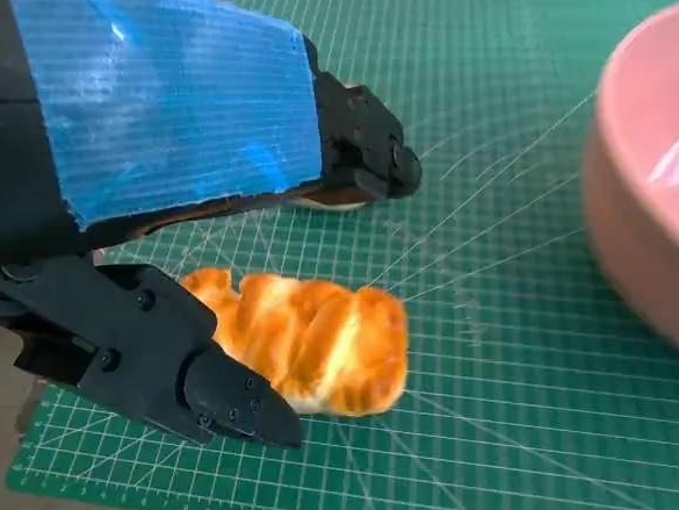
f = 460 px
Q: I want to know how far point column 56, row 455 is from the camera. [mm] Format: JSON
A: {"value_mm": 201}
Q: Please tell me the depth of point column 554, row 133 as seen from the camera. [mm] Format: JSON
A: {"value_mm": 306}
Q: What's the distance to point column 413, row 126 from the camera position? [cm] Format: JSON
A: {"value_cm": 31.2}
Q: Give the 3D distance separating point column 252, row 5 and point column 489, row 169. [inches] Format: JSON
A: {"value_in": 10.2}
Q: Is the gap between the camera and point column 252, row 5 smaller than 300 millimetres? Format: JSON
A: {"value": false}
